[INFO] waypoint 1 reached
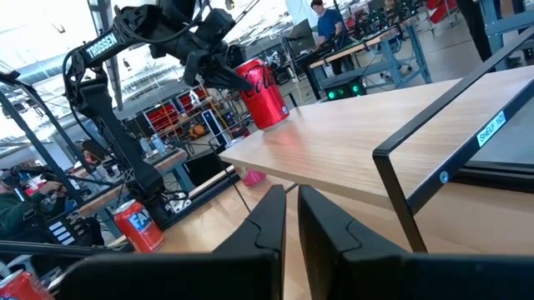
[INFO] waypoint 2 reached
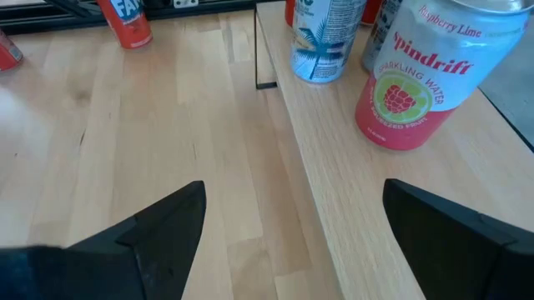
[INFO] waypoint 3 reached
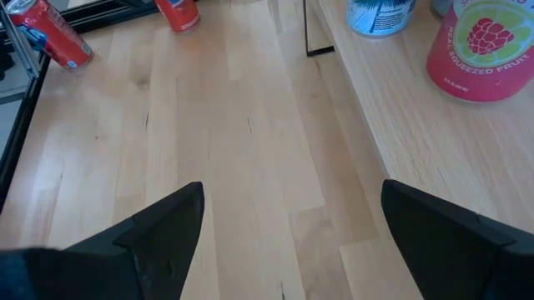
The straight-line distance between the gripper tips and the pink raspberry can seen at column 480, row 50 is 149 millimeters.
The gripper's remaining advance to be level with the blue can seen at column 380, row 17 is 153 millimeters.
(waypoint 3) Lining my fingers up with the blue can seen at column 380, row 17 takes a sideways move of 83 millimeters to the right.
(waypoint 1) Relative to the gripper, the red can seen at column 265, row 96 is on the left.
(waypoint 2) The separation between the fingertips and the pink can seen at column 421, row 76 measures 118 millimeters.
